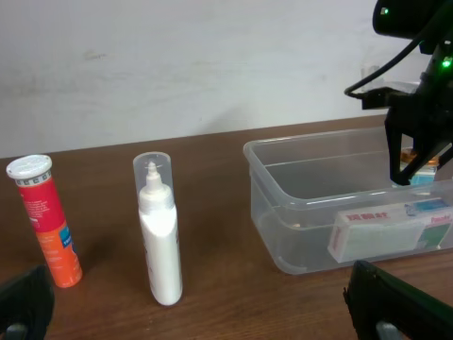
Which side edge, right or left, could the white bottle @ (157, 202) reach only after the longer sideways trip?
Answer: right
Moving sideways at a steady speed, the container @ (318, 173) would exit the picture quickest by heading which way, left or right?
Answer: right
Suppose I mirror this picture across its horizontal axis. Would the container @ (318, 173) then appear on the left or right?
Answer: right
